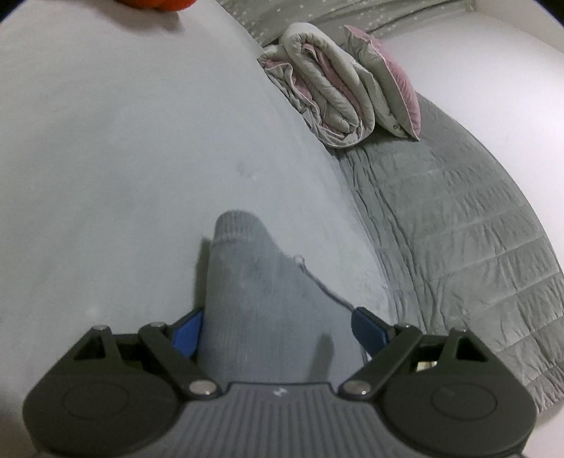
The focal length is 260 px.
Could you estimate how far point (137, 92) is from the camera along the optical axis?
0.556ft

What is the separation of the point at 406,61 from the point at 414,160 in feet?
3.819

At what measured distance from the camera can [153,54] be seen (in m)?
0.209

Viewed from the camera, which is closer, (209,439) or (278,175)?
(209,439)

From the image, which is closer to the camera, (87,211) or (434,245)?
(87,211)

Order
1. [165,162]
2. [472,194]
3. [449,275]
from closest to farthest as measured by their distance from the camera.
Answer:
[165,162] → [449,275] → [472,194]

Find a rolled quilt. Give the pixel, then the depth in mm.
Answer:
(327, 87), 764 mm

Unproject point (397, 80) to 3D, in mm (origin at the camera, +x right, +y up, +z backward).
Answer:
(413, 591, -722)

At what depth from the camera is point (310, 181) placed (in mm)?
497

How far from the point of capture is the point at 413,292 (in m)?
0.650

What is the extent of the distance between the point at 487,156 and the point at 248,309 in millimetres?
1094

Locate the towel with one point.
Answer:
[253,293]

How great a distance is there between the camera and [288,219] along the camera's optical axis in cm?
32.5

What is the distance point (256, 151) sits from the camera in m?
0.331

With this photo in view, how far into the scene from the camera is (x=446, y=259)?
65.4 centimetres

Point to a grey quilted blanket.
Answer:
(457, 229)

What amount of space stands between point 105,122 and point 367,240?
66.5cm

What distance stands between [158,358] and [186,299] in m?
0.074

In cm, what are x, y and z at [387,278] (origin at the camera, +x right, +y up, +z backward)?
(28.9, -7.7, -66.6)

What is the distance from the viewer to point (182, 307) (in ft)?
0.453

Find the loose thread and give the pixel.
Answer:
[326,289]
